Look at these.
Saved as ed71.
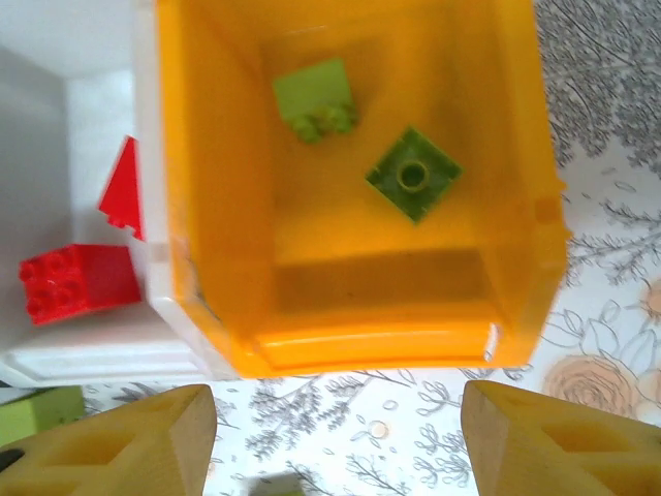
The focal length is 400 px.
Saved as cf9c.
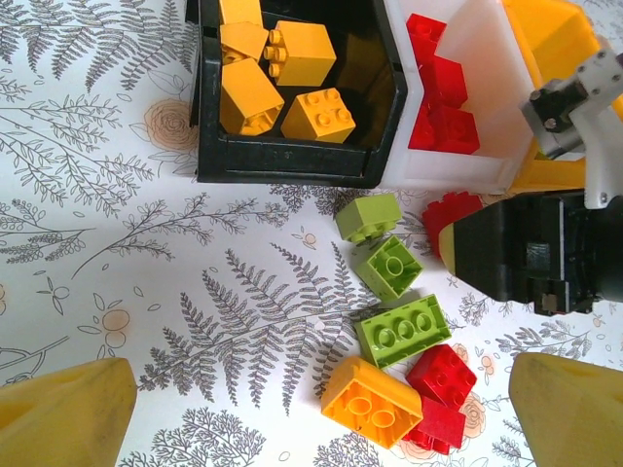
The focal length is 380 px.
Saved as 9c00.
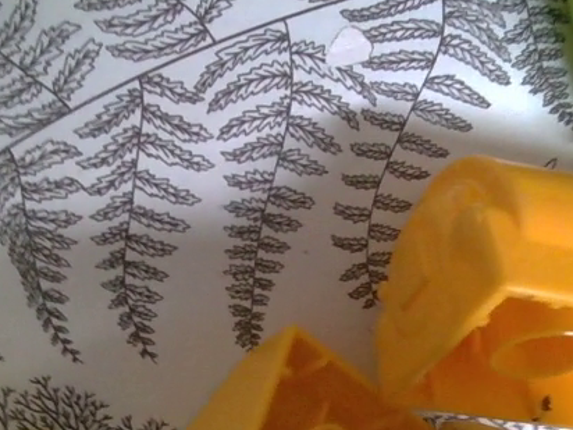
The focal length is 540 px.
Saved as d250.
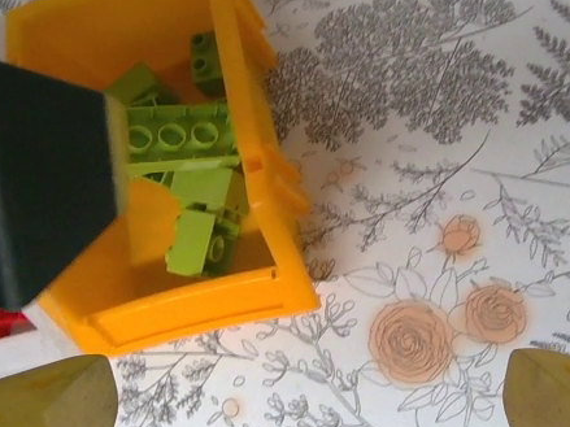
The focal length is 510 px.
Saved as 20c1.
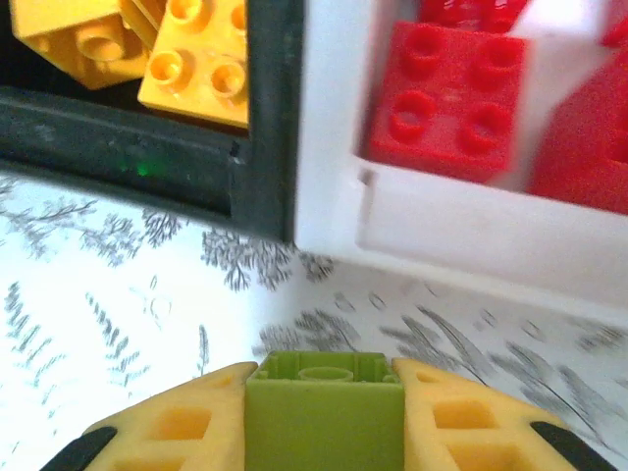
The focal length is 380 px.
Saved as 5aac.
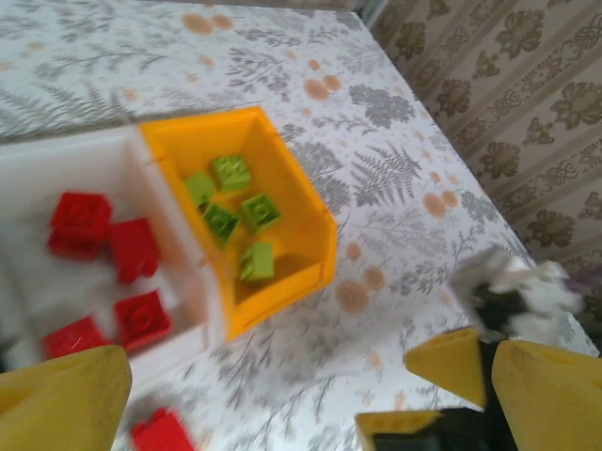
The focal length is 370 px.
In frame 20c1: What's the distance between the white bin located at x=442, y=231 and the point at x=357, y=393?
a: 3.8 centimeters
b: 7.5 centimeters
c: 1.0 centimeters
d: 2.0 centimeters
a
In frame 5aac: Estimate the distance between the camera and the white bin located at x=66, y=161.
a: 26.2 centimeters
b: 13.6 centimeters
a
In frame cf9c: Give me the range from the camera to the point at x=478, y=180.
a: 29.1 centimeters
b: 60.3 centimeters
a
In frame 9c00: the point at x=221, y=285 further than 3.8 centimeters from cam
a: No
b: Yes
b
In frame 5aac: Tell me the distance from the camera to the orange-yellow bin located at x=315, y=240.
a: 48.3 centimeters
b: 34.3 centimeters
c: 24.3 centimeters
b
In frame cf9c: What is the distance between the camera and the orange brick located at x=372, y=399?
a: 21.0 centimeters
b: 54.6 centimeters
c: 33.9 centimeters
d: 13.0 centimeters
a
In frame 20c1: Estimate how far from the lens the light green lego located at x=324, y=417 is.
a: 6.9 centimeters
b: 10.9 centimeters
a
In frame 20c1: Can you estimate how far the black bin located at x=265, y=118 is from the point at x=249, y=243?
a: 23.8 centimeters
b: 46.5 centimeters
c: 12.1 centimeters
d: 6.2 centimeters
d
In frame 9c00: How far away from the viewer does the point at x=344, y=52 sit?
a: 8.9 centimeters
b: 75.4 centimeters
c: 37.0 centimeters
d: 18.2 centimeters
a
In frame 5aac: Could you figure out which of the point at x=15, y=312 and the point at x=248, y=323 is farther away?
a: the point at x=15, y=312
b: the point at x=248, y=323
b
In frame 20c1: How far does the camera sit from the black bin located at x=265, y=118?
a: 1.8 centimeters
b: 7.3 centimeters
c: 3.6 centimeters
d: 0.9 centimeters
b
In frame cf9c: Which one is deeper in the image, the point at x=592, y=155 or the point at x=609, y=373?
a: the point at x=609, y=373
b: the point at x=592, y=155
b
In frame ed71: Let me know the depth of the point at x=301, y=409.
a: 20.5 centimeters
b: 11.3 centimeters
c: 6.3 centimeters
a
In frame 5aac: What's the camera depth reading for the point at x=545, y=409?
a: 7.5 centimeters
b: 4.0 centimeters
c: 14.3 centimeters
a
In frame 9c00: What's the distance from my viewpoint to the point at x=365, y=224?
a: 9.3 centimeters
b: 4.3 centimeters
a
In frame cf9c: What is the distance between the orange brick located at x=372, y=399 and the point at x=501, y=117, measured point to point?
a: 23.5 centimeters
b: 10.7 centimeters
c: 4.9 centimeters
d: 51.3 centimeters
a
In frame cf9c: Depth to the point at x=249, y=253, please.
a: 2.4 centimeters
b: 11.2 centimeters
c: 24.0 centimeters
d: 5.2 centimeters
c
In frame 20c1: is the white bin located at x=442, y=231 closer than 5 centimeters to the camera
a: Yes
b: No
b
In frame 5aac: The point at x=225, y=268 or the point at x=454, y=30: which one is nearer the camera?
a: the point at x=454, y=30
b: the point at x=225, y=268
b
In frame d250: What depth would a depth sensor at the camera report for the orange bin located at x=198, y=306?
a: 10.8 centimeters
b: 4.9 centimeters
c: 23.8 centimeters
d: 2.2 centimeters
c
